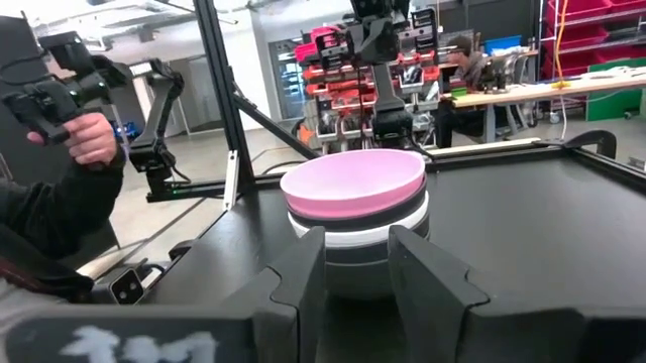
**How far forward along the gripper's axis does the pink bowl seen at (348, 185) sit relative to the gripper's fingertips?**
27.0 centimetres

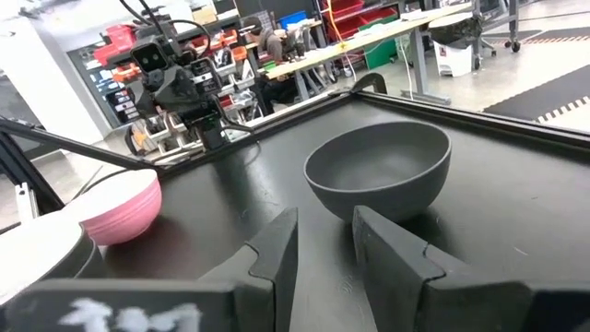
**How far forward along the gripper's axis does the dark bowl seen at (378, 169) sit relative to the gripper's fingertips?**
24.9 centimetres

